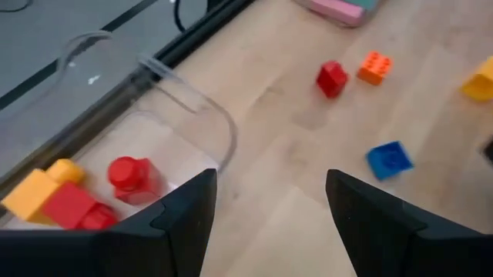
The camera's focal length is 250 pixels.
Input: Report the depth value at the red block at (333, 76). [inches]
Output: approx. 11.3 in
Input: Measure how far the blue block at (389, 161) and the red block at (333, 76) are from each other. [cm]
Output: approx. 11.2 cm
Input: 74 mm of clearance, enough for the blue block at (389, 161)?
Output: yes
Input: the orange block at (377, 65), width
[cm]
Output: approx. 3.0 cm
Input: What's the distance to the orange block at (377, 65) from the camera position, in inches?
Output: approx. 12.3 in
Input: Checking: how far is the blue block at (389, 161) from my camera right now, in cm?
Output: approx. 25.9 cm
